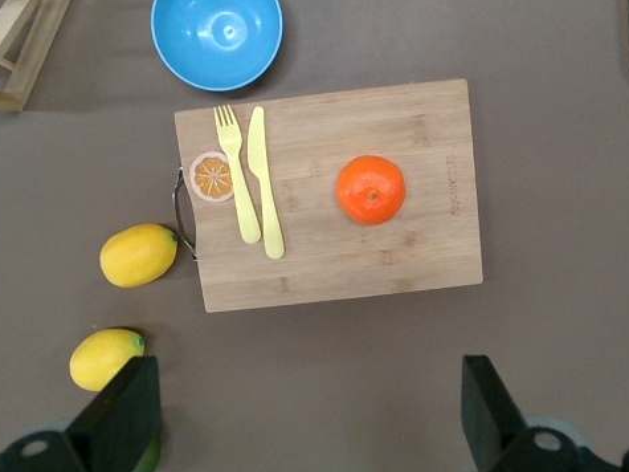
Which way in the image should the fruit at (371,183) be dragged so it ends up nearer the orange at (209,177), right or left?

left

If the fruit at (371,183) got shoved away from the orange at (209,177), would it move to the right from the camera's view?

yes

